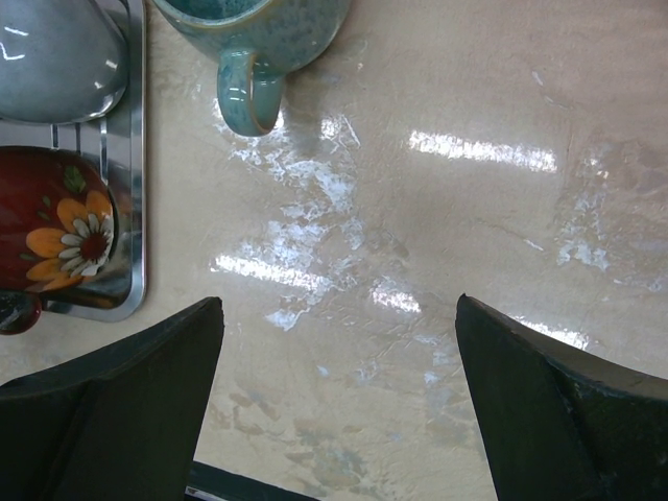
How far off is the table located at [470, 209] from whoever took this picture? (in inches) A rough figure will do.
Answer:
Roughly 10 in.
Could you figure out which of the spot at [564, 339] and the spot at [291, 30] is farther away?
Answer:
The spot at [564, 339].
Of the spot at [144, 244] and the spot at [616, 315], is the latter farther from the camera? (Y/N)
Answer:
N.
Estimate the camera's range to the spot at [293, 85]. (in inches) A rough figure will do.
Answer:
Roughly 11 in.
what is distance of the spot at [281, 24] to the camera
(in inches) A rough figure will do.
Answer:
Roughly 8 in.
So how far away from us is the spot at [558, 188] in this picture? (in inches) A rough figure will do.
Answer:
Roughly 10 in.
